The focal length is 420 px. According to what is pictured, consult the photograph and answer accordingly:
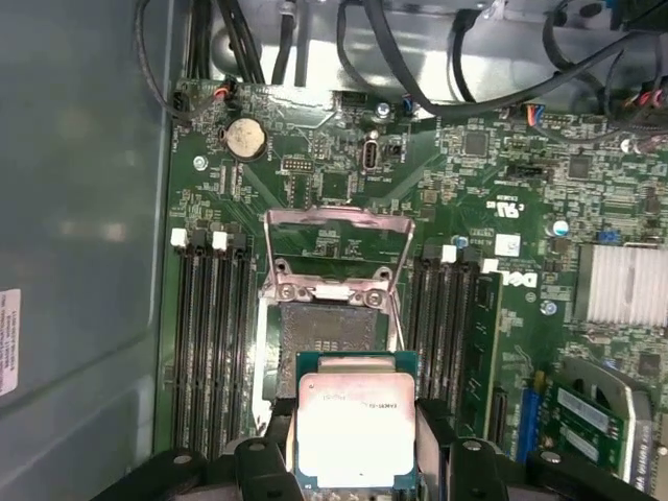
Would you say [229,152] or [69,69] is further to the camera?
[229,152]

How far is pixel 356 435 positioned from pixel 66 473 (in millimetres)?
109

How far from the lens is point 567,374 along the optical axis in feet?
0.666

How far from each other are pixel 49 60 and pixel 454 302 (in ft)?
0.659

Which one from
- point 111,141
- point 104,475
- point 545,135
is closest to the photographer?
point 111,141

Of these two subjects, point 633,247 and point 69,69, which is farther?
point 633,247

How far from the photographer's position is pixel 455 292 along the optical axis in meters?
0.224

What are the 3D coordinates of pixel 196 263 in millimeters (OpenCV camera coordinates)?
(-73, 4, 222)

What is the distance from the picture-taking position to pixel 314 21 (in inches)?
9.20

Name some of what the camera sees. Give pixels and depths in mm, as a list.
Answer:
- socket [328,331]: 225 mm
- cpu [358,428]: 150 mm

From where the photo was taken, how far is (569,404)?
7.66 inches

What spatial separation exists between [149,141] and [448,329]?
18.2cm

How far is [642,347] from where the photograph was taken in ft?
0.762

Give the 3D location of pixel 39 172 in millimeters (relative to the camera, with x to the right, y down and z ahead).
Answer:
(-89, -25, 124)

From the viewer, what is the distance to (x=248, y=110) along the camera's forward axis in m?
0.221

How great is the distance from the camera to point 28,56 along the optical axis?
114 millimetres

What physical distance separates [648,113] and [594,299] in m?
0.105

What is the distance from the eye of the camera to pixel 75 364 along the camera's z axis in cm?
15.2
